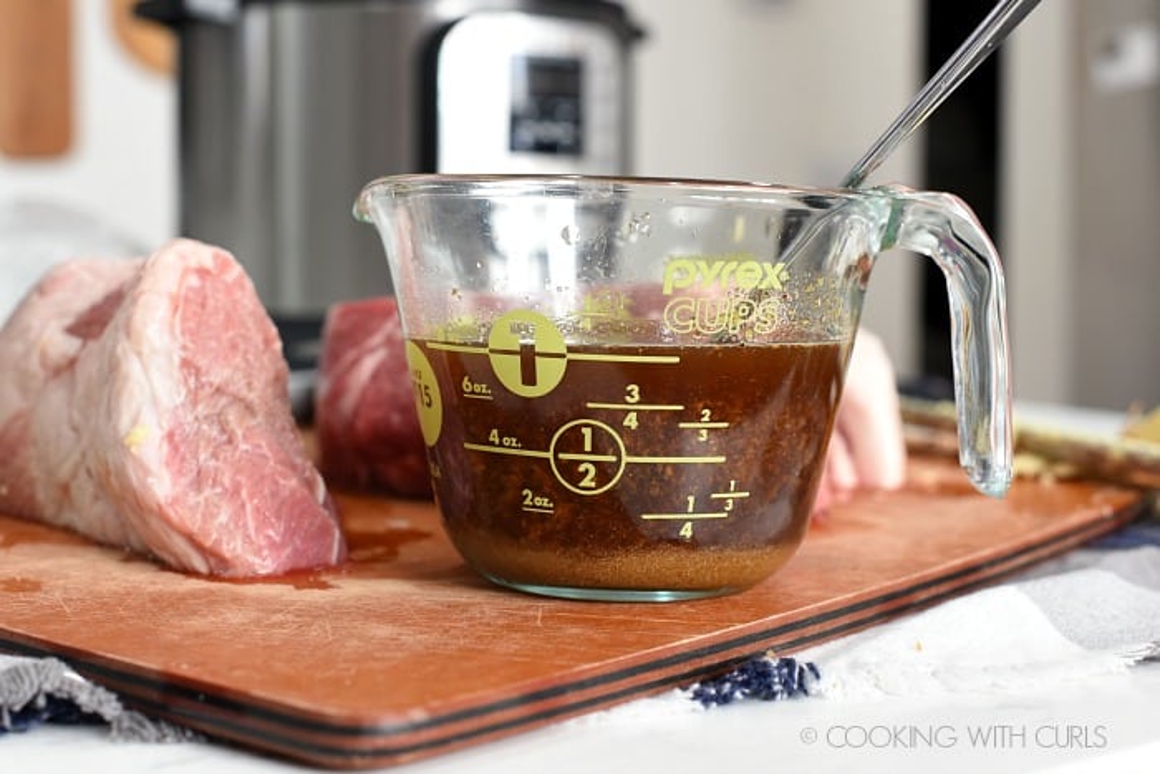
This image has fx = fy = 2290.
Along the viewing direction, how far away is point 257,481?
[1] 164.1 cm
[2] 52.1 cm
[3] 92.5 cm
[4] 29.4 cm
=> 2
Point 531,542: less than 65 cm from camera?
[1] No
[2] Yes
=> 2
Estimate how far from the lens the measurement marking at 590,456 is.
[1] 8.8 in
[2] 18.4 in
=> 2
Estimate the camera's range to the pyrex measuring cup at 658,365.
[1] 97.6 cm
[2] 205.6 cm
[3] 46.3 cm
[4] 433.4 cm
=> 3
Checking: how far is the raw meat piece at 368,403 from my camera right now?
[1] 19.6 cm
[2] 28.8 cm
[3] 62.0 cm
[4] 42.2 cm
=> 3
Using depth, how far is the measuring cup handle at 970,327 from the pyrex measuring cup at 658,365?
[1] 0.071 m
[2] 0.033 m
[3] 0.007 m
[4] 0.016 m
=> 1
